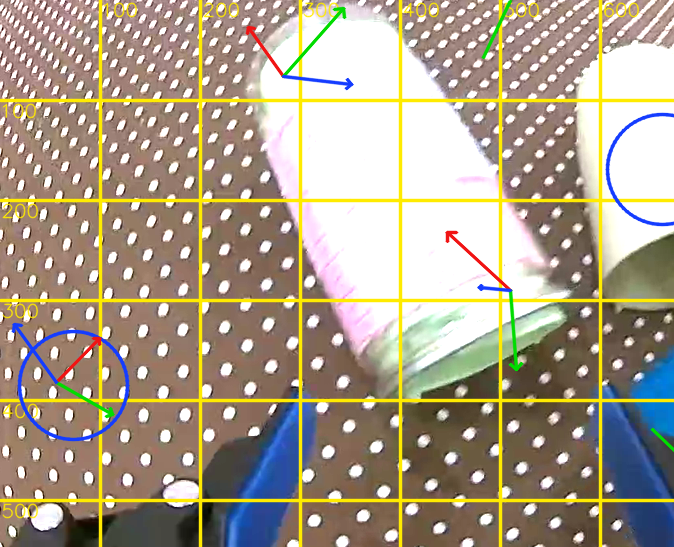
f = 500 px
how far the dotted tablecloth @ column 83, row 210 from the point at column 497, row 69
22.0 centimetres
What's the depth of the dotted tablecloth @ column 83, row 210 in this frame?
20.5 centimetres
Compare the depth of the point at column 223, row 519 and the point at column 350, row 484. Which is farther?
The point at column 350, row 484
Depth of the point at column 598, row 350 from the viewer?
18.2 centimetres
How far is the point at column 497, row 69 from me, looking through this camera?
24.4 centimetres
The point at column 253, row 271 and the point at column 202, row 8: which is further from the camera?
The point at column 202, row 8
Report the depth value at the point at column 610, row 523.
15.2 centimetres
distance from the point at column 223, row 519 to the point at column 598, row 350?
16.5 centimetres
